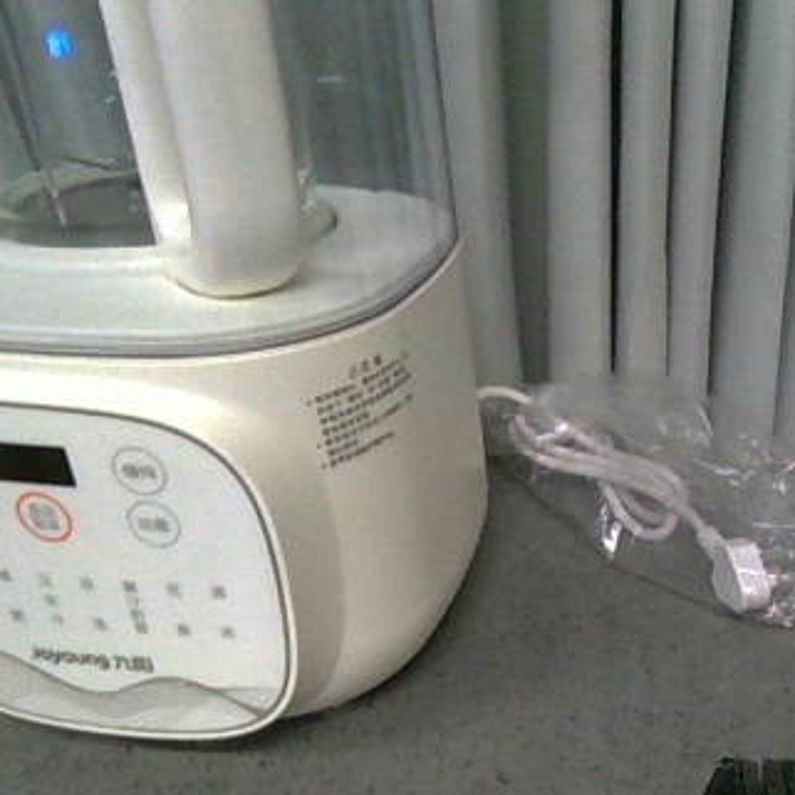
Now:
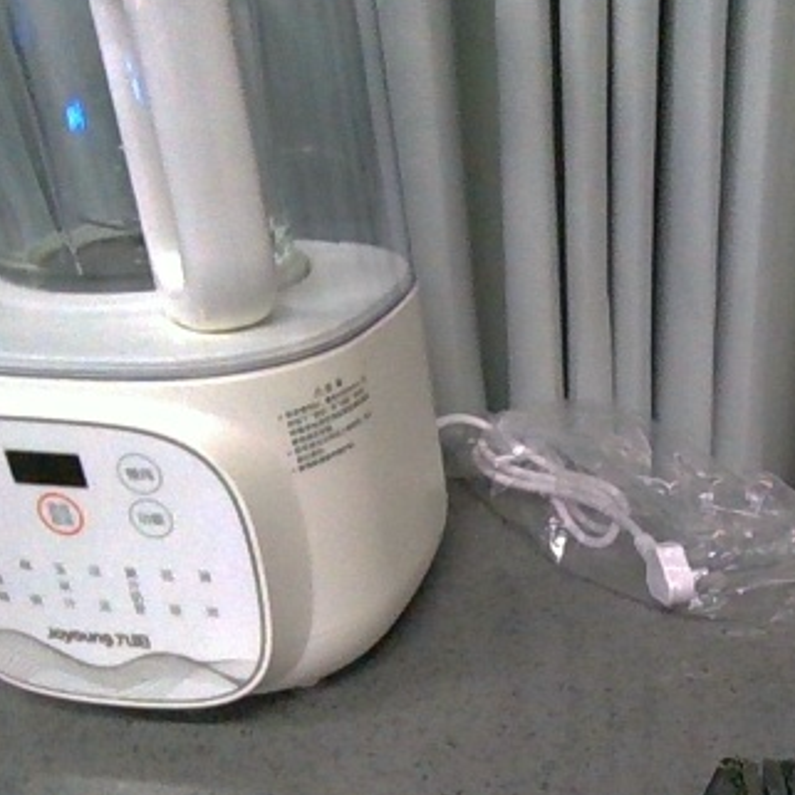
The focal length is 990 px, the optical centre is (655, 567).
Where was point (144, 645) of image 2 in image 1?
[147, 668]
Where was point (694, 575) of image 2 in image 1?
[771, 579]
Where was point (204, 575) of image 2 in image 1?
[217, 590]
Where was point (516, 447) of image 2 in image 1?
[559, 424]
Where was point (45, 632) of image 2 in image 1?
[29, 652]
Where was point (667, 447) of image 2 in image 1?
[729, 425]
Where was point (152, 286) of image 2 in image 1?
[151, 239]
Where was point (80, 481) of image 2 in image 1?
[67, 479]
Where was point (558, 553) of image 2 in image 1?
[611, 547]
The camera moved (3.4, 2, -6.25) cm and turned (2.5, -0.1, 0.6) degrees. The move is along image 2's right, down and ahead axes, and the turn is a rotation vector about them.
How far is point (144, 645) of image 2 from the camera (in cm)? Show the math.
In image 1: (147, 668)
Lens distortion: small
Without the rotation = (147, 668) rotated by (-2.5, 0.1, -0.6) degrees = (148, 717)
Shift in y = 717 - 645 = 72 px
Pixels from centre = 717 - 567 = 150 px
Depth = (focal length × move down - pixels from centre × move ahead) / shift = (990 × 2 - 150 × (-6.25)) / 72 = (1980 - (-937.5)) / 72 = 2917.5 / 72 = 40.5 cm
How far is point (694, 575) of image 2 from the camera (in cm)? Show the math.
In image 1: (771, 579)
Lens distortion: small
Without the rotation = (771, 579) rotated by (-2.5, 0.1, -0.6) degrees = (773, 621)
Shift in x = 773 - 694 = 79 px
Pixels from centre = 773 - 655 = 118 px
Depth = (focal length × move right - pixels from centre × move ahead) / shift = (990 × 3.4 - 118 × (-6.25)) / 79 = (3366 - (-737.5)) / 79 = 4103.5 / 79 = 51.9 cm
